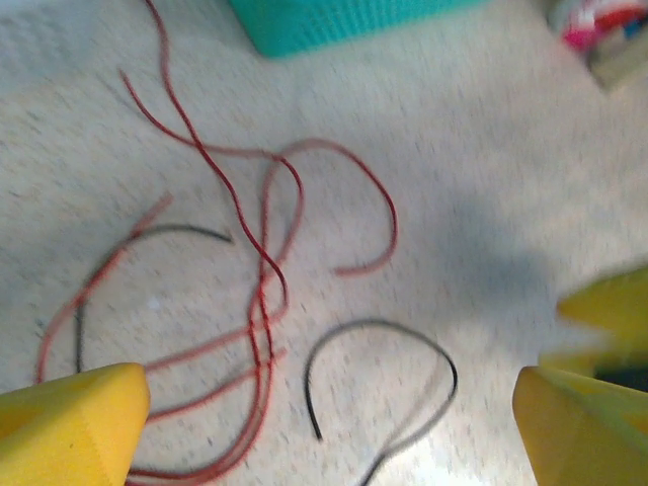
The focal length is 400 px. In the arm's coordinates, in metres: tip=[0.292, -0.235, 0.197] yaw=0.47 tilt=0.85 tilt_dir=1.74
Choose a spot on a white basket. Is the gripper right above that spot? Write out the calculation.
White basket: pixel (46, 34)
Where the gripper would land: (239, 379)
Offset right in the picture ≈ -0.147 m
Offset up in the picture ≈ 0.214 m
Picture right, in the arm's axes = (cos(yaw), sin(yaw)) = (cos(0.47), sin(0.47)) = (0.892, 0.453)
Picture up, in the arm's axes = (-sin(yaw), cos(yaw)) = (-0.453, 0.892)
Move = offset right × picture right + offset up × picture up = -0.147 × (0.892, 0.453) + 0.214 × (-0.453, 0.892) = (-0.228, 0.124) m
Target = tip + move = (0.292, -0.235) + (-0.228, 0.124) = (0.064, -0.111) m
Distance to move = √((-0.228)² + 0.124²) = 0.260 m
Lined up (within 0.02 m)? 0.260 ≥ 0.02, so no
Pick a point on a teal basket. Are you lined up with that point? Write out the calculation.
Teal basket: pixel (281, 27)
Where the gripper would land: (239, 379)
Offset right in the picture ≈ 0.004 m
Offset up in the picture ≈ 0.240 m
Picture right, in the arm's axes = (cos(yaw), sin(yaw)) = (cos(0.47), sin(0.47)) = (0.892, 0.453)
Picture up, in the arm's axes = (-sin(yaw), cos(yaw)) = (-0.453, 0.892)
Move = offset right × picture right + offset up × picture up = 0.004 × (0.892, 0.453) + 0.240 × (-0.453, 0.892) = (-0.105, 0.216) m
Target = tip + move = (0.292, -0.235) + (-0.105, 0.216) = (0.187, -0.019) m
Distance to move = √((-0.105)² + 0.216²) = 0.240 m
Lined up (within 0.02 m)? 0.240 ≥ 0.02, so no
